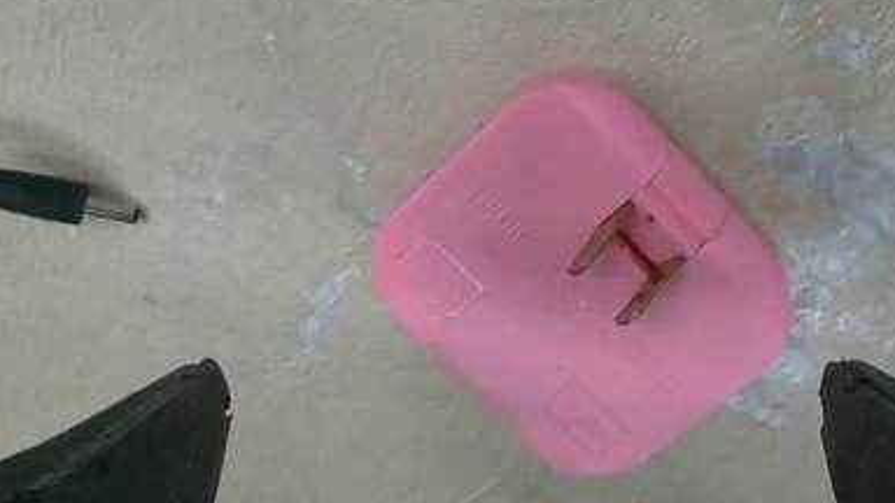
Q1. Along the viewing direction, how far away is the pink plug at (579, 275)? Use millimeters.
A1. 174 mm

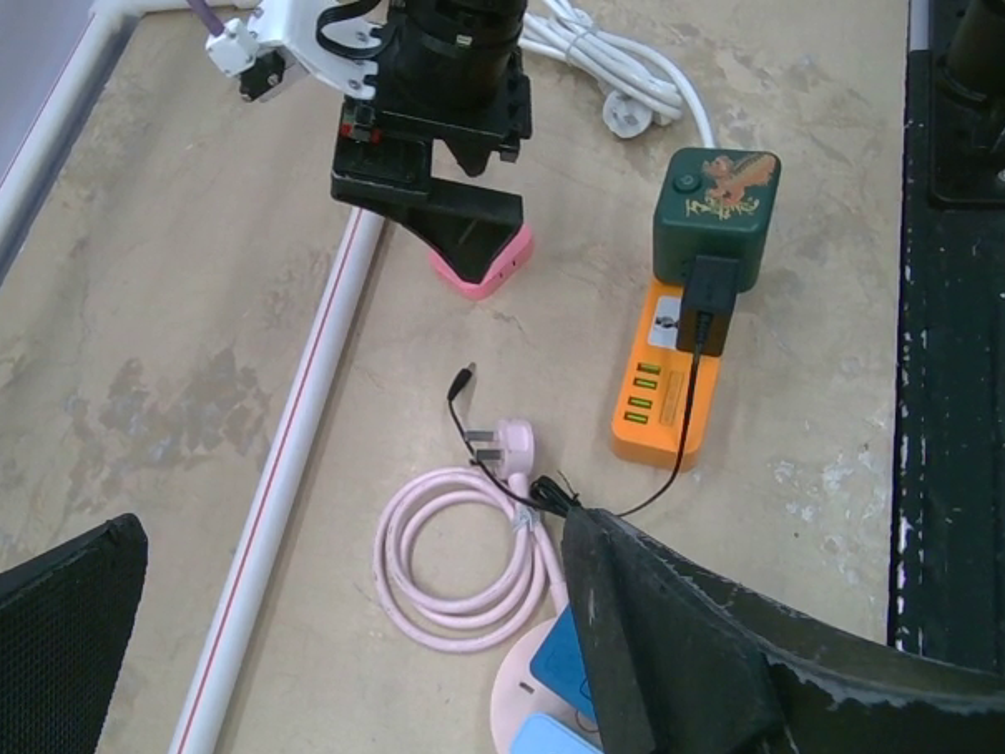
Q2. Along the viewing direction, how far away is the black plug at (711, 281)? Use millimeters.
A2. 369 mm

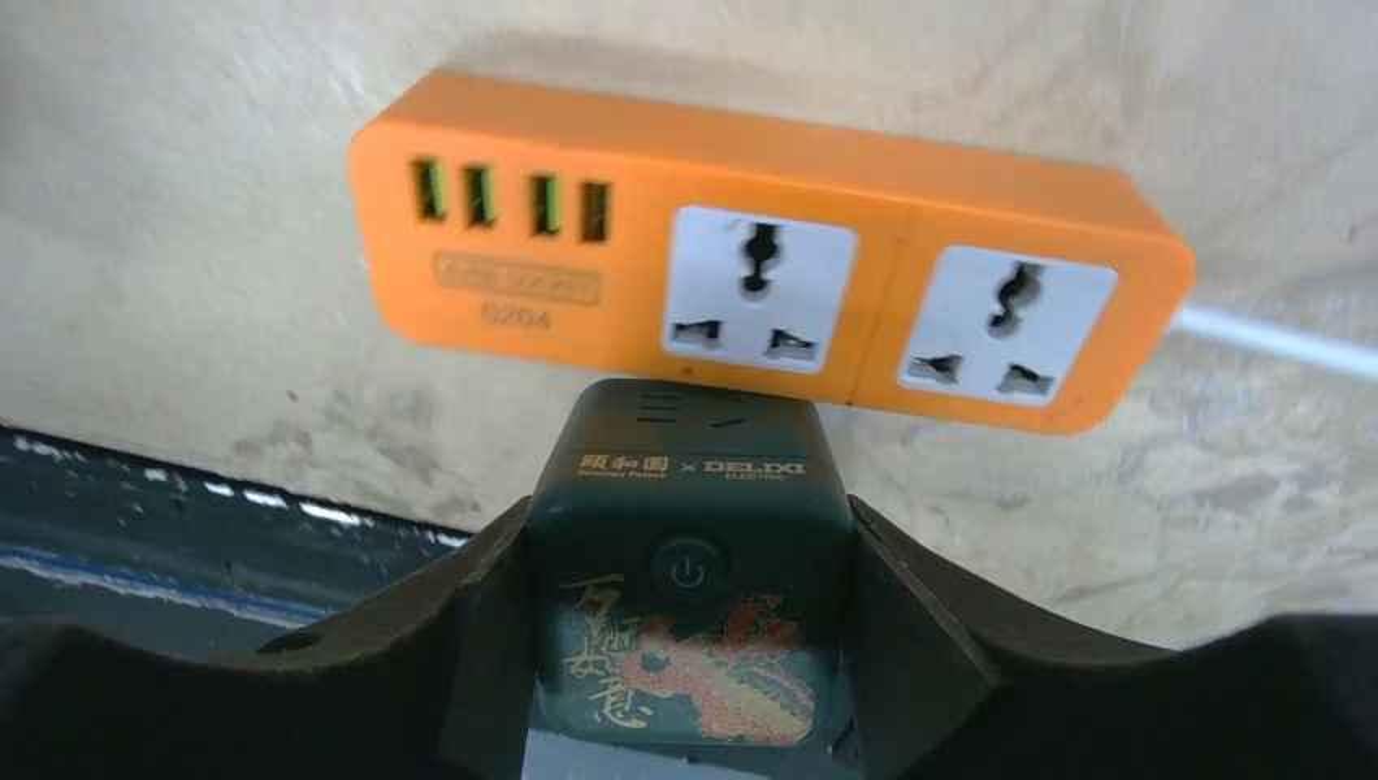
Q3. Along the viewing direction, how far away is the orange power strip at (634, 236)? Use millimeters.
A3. 133 mm

